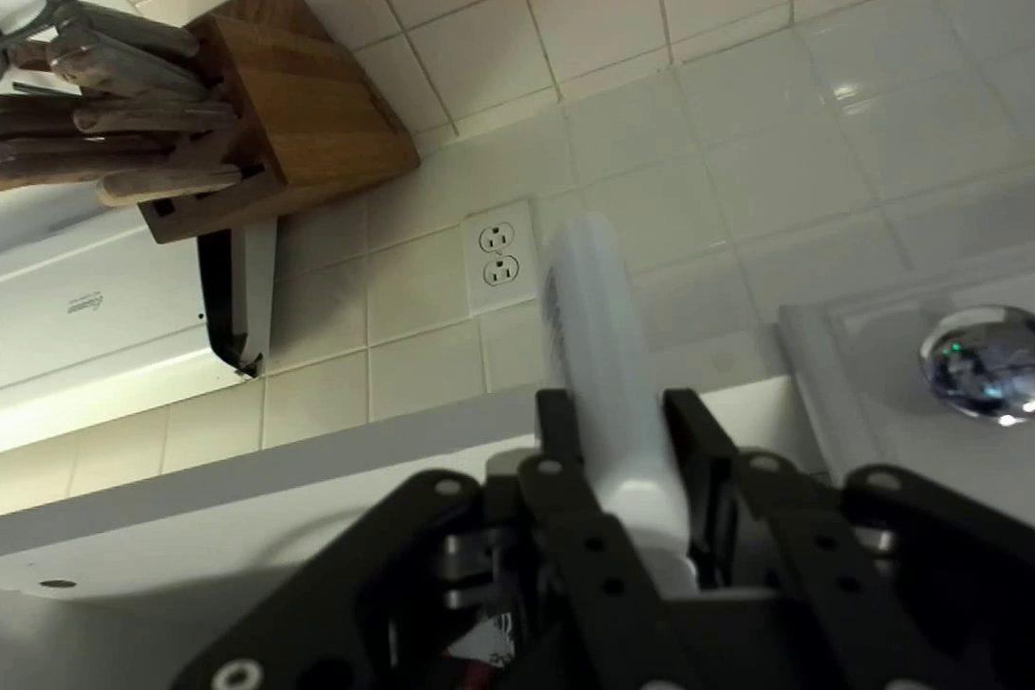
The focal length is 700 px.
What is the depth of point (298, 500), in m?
0.272
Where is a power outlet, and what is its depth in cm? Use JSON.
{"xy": [499, 255], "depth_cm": 65.6}
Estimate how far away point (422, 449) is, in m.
0.250
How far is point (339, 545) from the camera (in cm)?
10.5
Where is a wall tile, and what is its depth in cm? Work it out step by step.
Position in the image: (417, 288)
Opposite edges: (368, 298), (464, 271)
Apparent size = √((464 − 368)² + (298 − 271)²) = 100 px
Actual size ≈ 9.8 cm
Distance = focal length × actual size / apparent size = 700 × 9.8 / 100 = 68.6 cm
